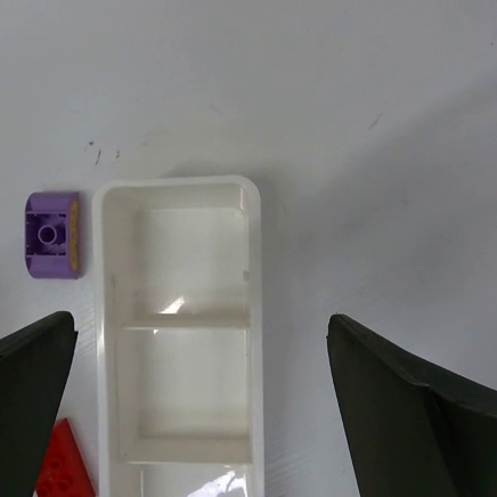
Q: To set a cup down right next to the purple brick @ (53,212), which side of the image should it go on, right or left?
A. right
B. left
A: B. left
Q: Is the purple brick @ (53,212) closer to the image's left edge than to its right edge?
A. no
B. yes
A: B. yes
